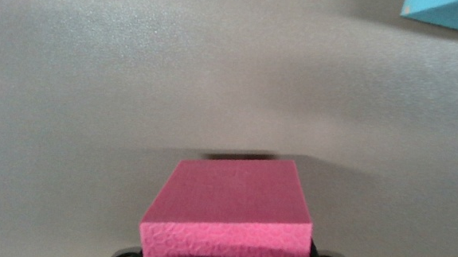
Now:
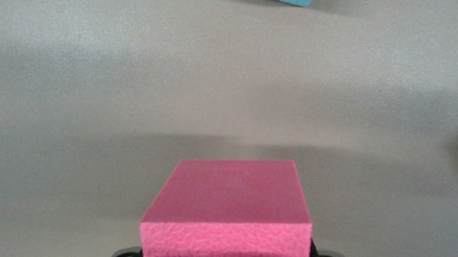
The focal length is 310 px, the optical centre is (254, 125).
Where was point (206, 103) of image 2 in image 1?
[356, 163]
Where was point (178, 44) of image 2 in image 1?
[328, 88]
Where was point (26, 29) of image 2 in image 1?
[132, 63]
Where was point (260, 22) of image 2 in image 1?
[443, 62]
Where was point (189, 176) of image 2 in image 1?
moved
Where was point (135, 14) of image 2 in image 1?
[275, 47]
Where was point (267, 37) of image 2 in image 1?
[449, 82]
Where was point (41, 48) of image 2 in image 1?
[149, 87]
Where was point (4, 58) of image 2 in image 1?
[103, 98]
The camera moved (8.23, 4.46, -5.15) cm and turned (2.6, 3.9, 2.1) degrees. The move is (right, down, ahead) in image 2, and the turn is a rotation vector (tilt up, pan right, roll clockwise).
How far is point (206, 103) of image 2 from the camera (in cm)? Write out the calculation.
Same point in image 1: (356, 163)
Lens distortion: small
Without the rotation = (356, 163) rotated by (-2.6, -3.9, -2.1) degrees = (335, 173)
Shift in x = 335 - 206 = 129 px
Pixels from centre = 335 - 254 = 81 px
Depth = (focal length · move right - pixels from centre · move ahead) / shift = (310 · 8.23 - 81 · (-5.15)) / 129 = (2551.3 - (-417.15)) / 129 = 2968.45 / 129 = 23.0 cm
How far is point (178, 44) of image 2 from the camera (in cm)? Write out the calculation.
Same point in image 1: (328, 88)
Lens distortion: small
Without the rotation = (328, 88) rotated by (-2.6, -3.9, -2.1) degrees = (305, 100)
Shift in x = 305 - 178 = 127 px
Pixels from centre = 305 - 254 = 51 px
Depth = (focal length · move right - pixels from centre · move ahead) / shift = (310 · 8.23 - 51 · (-5.15)) / 127 = (2551.3 - (-262.65)) / 127 = 2813.95 / 127 = 22.2 cm
